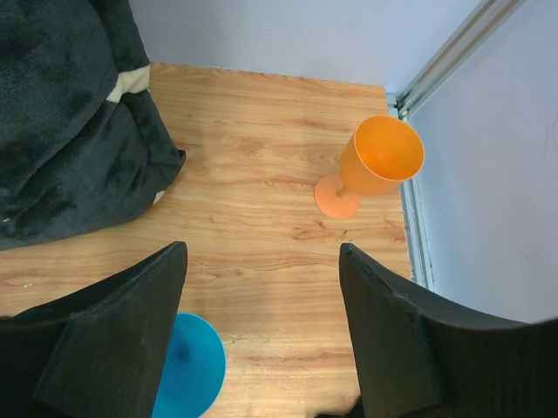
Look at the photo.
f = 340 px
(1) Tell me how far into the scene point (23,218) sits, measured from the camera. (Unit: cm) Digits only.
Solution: 31.4
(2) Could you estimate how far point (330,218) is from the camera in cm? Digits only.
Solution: 51.4
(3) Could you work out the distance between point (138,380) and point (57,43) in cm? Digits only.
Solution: 25.4
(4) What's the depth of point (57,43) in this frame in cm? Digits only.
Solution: 24.4
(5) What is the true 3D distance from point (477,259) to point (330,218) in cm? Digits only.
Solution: 21.2
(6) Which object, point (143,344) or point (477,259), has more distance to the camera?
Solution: point (477,259)
